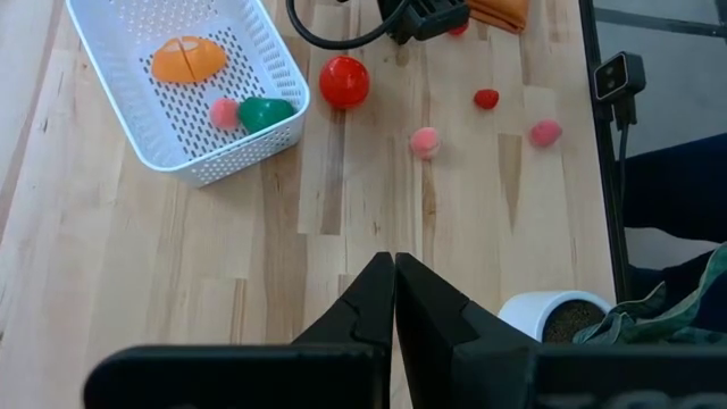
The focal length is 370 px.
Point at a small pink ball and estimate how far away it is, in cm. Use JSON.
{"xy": [223, 111], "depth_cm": 36.6}
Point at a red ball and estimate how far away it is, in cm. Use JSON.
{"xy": [344, 74], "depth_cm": 38.2}
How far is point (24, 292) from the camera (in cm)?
32.7
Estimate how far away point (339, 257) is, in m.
0.379
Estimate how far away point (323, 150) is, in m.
0.401
